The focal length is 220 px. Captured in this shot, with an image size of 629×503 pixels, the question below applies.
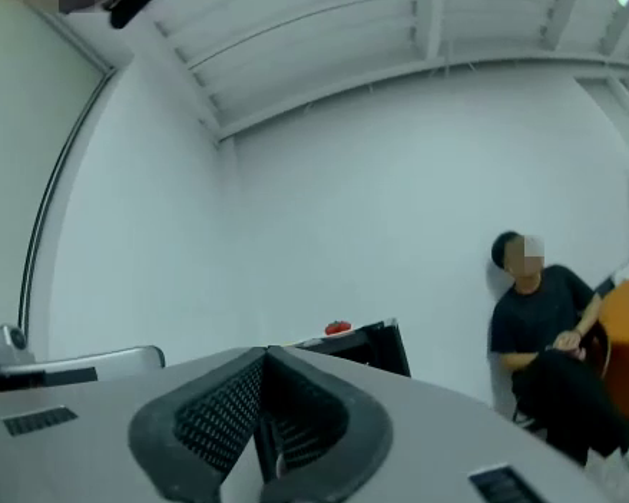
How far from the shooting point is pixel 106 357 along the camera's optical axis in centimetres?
9.0

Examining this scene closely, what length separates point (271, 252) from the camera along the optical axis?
4.643ft

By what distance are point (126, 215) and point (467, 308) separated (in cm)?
172.8

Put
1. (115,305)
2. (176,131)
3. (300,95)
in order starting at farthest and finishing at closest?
(300,95)
(176,131)
(115,305)

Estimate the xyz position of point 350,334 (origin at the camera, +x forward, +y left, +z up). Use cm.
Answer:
(58.7, -10.3, -22.8)

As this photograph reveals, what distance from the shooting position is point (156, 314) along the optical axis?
660 mm

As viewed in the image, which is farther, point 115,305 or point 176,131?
point 176,131

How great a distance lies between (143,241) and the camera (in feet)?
2.24

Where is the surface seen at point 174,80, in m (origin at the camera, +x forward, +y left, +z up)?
(1.058, 0.931, 1.212)

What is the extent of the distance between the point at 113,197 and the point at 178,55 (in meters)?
1.31

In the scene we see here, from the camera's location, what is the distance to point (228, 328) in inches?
43.36

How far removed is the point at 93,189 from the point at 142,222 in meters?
0.24

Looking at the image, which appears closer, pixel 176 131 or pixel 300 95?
pixel 176 131

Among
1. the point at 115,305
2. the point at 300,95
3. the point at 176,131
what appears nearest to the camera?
the point at 115,305

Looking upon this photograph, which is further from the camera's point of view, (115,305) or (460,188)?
(460,188)

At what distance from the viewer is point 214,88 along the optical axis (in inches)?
53.40

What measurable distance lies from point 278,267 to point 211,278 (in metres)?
0.45

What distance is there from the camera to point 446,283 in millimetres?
1199

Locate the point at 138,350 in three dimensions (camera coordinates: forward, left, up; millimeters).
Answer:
(113, 119, -72)

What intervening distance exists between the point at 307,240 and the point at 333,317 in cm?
50.5

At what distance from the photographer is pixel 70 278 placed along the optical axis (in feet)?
1.20

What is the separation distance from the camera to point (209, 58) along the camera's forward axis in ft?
3.67

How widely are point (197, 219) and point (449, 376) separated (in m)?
1.67
